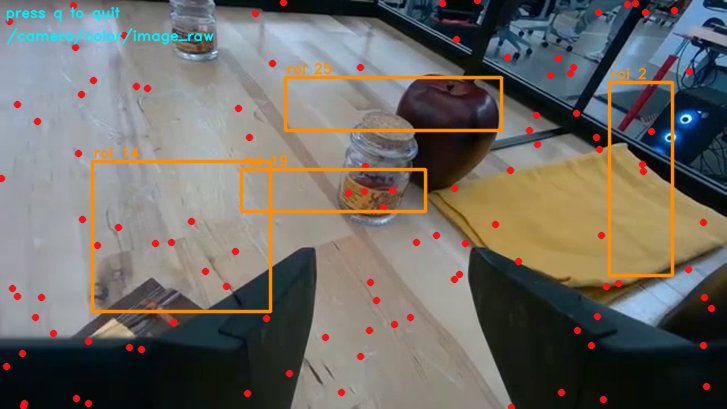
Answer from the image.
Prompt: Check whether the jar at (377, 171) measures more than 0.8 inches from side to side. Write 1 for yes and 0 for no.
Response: 1

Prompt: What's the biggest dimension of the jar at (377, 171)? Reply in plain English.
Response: It measures roughly 2.6 inches.

